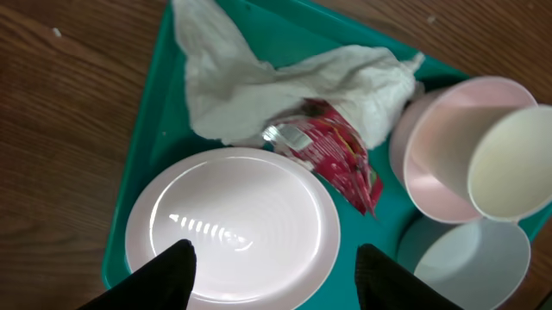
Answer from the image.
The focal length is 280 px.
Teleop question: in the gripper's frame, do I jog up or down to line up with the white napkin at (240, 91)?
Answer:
up
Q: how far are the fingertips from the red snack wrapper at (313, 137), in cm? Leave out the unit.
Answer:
12
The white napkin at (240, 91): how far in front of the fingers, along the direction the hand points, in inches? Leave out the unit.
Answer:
5
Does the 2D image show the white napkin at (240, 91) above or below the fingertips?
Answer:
above
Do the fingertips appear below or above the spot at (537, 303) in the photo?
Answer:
above
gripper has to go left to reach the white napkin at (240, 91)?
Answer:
yes
